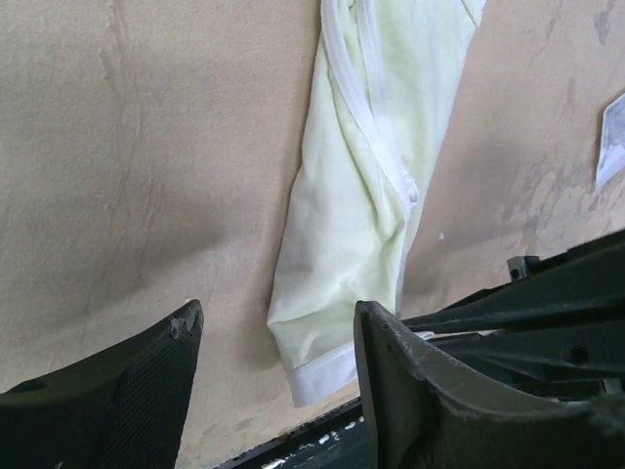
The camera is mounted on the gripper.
**Question:** what's the real distance the point at (x=15, y=235) to the point at (x=604, y=210)
**Answer:** 512 millimeters

**Question:** Which is nearer to the camera, would you say: the point at (x=90, y=22) or the point at (x=216, y=399)?
**Answer:** Pretty sure it's the point at (x=90, y=22).

**Question:** What distance separates the point at (x=604, y=210) from the camera?
**Answer:** That's 443 millimeters.

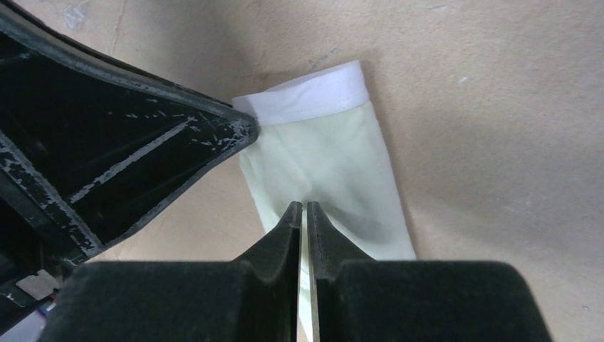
**Question:** what's the real distance the point at (x=173, y=49) to the point at (x=379, y=69)
**Answer:** 108 millimeters

**Question:** Which is nearer to the camera, would you say: the point at (x=62, y=22) or the point at (x=42, y=141)?
**Answer:** Pretty sure it's the point at (x=42, y=141).

**Question:** What distance separates the point at (x=157, y=185) from the camera?
**Answer:** That's 123 millimeters.

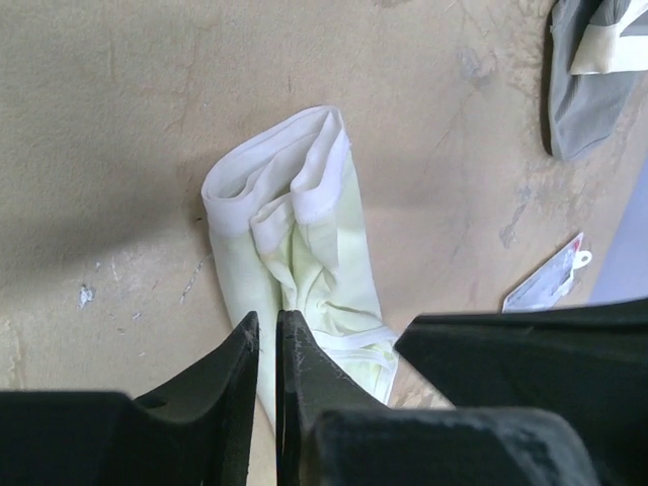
**Question:** what's the real distance the point at (x=263, y=107) to the point at (x=8, y=360)
**Answer:** 134 millimeters

**Question:** Which is nearer to the camera, would you say: the point at (x=8, y=360) or the point at (x=263, y=107)?
**Answer:** Pretty sure it's the point at (x=8, y=360).

**Question:** What distance separates the point at (x=438, y=192) from the camera?
**Answer:** That's 291 millimeters.

